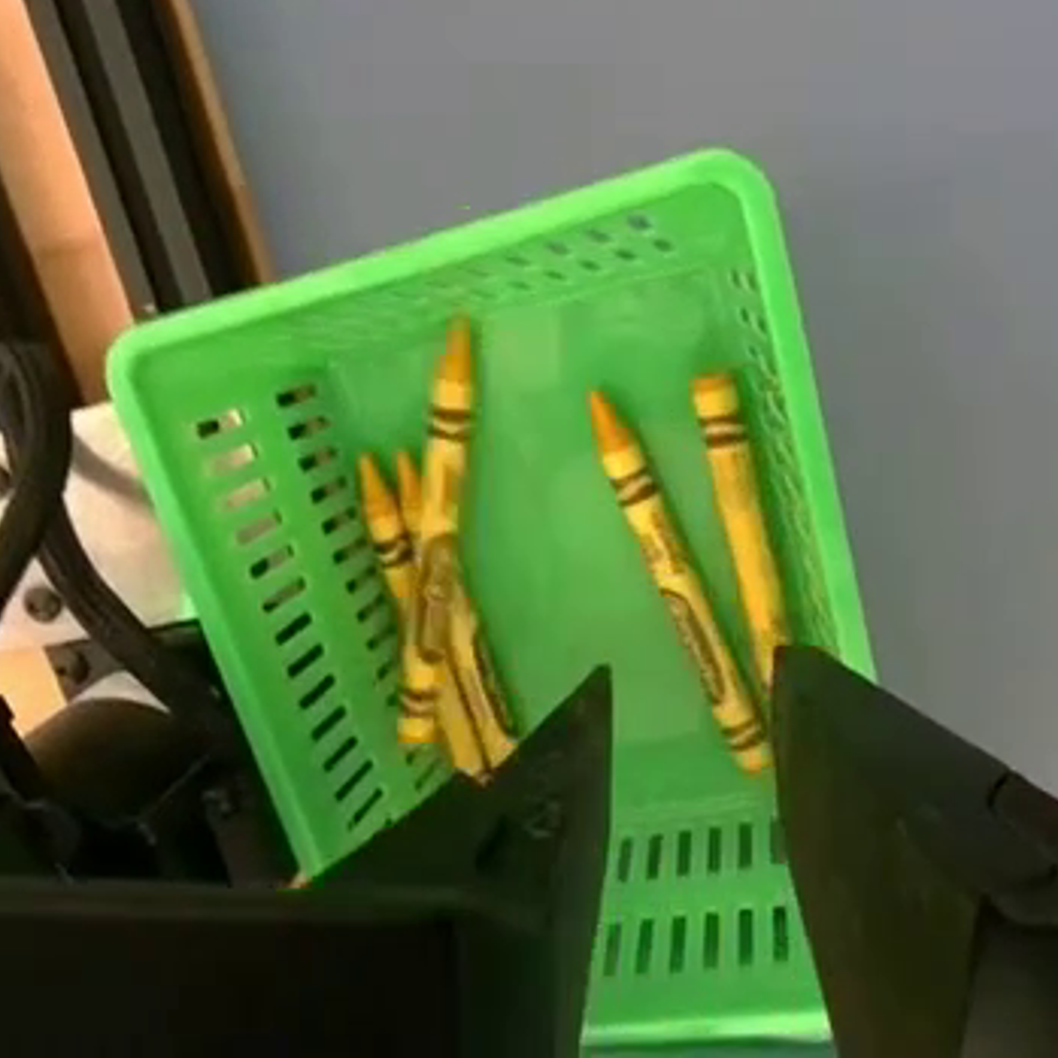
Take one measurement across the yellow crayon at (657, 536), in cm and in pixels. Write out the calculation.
Actual size ≈ 9.1 cm
Opposite edges: (592, 392), (761, 768)
Size in pixels = √((761 - 592)² + (768 - 392)²) = 412 px
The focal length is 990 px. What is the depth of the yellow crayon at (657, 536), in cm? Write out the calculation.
Distance from the camera = focal length · actual size / size in pixels = 990 · 9.1 / 412 = 21.9 cm
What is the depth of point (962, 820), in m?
0.067
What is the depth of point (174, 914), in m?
0.035
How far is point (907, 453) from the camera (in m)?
0.203
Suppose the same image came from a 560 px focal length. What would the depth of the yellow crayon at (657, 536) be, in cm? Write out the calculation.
Distance from the camera = focal length · actual size / size in pixels = 560 · 9.1 / 412 = 12.4 cm
